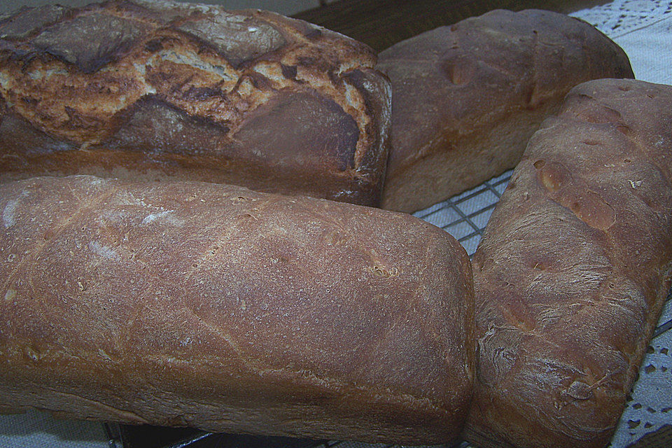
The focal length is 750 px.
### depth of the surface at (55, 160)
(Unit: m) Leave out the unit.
0.482

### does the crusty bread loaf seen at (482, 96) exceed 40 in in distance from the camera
no

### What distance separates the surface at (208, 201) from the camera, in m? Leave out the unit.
0.426

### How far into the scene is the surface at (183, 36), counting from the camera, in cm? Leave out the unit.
47.3

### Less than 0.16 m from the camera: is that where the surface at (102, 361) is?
no

